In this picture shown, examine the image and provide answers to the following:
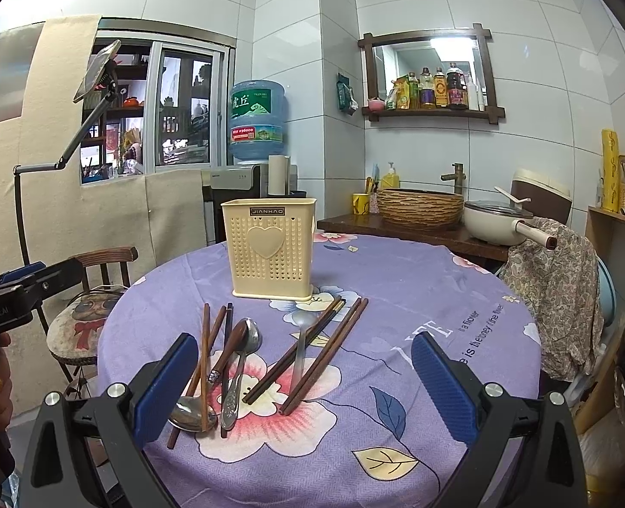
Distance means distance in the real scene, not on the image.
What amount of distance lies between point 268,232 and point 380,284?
0.743 ft

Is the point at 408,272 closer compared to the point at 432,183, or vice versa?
the point at 408,272

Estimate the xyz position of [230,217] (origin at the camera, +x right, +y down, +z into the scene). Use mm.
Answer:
(-125, -57, 388)

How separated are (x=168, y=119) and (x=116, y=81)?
78.6 cm

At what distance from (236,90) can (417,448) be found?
1325 mm

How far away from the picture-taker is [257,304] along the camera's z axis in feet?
1.336

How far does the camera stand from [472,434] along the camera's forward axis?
0.053m

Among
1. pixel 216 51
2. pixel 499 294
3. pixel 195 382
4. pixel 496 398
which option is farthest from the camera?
pixel 216 51

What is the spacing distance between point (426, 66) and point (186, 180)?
1.382m

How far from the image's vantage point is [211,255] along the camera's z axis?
636 millimetres

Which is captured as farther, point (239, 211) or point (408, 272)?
point (408, 272)

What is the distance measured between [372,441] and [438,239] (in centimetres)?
81.6

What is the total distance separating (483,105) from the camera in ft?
2.992

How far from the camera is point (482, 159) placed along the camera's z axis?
104.6 centimetres

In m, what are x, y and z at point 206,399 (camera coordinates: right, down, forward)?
(-0.099, 0.137, 0.207)

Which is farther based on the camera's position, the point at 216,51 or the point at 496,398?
the point at 216,51

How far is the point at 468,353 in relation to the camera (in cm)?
26.3

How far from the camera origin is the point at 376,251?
26.71 inches

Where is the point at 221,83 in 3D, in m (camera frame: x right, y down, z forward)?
(-0.486, -0.935, 1.163)

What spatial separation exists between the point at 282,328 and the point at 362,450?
208 mm

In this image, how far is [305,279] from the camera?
1.361ft

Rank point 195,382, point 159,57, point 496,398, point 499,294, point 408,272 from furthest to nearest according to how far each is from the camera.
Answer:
point 159,57 > point 408,272 > point 499,294 > point 195,382 > point 496,398

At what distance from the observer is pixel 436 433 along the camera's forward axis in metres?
0.166
